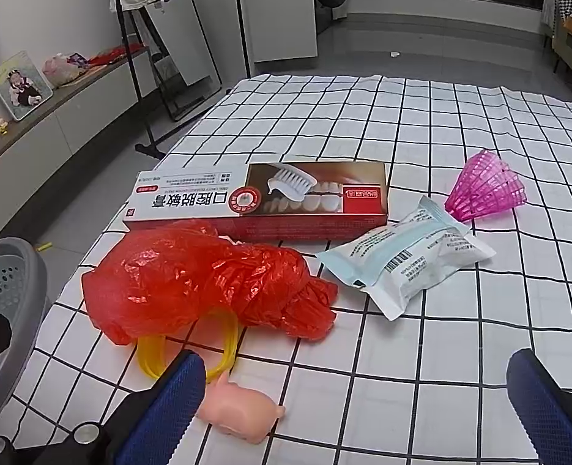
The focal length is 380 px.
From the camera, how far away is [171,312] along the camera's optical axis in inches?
7.36

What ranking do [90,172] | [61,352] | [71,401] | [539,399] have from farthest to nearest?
[90,172] → [61,352] → [71,401] → [539,399]

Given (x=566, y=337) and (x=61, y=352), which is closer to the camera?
(x=566, y=337)

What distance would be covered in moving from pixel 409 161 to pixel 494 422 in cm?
27.3

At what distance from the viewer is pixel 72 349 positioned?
0.843 feet

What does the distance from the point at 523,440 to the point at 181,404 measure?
184mm

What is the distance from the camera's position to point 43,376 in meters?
0.240

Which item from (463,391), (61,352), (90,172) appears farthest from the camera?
(90,172)

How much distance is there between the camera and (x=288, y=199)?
0.273 metres

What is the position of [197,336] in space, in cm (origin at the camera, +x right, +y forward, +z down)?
(-6.4, 25.1, 7.1)

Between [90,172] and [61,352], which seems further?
[90,172]

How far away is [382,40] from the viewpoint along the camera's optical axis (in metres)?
2.407

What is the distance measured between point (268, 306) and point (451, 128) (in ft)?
1.101

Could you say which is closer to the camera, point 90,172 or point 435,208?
point 435,208

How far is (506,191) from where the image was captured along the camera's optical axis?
0.265 metres

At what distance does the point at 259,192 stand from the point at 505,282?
19.4cm

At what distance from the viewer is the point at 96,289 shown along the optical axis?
0.184 metres

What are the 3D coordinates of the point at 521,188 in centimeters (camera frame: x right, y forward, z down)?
(18.8, 26.0, -3.9)

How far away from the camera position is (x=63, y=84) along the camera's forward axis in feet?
3.991

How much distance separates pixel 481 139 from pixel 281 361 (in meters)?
0.339

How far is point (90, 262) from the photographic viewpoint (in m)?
0.328

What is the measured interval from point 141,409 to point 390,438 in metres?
0.152

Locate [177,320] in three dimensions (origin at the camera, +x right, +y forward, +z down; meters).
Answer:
(-0.059, 0.191, 0.045)
